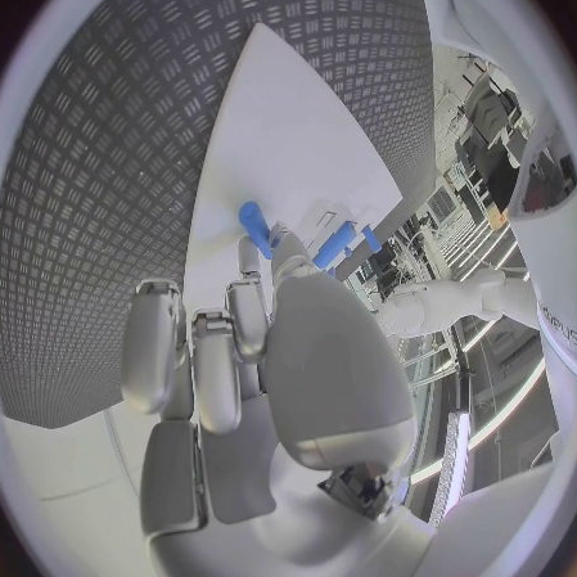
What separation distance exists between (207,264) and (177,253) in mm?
30

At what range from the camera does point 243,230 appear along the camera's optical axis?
0.138 meters

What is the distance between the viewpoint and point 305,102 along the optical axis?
7.7 cm

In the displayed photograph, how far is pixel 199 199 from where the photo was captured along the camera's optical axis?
9.3 cm

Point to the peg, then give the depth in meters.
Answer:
(253,221), 0.115 meters

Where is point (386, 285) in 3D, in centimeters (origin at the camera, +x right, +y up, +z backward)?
(105.3, 2.2, -170.1)

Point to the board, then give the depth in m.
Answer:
(283,125), 0.084 m

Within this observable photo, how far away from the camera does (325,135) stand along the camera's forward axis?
0.339 feet

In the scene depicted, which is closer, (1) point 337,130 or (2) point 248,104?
(2) point 248,104

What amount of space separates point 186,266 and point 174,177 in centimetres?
7.0

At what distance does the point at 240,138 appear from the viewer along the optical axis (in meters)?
0.078

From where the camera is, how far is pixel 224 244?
13.6cm

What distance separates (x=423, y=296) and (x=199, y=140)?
458 mm

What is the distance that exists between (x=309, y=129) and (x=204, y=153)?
0.214 ft

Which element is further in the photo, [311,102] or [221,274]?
[221,274]

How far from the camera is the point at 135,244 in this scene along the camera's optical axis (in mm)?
85

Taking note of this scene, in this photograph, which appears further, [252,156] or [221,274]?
[221,274]

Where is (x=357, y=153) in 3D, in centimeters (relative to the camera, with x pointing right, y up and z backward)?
(6.4, 9.9, -13.4)

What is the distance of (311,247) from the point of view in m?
0.232
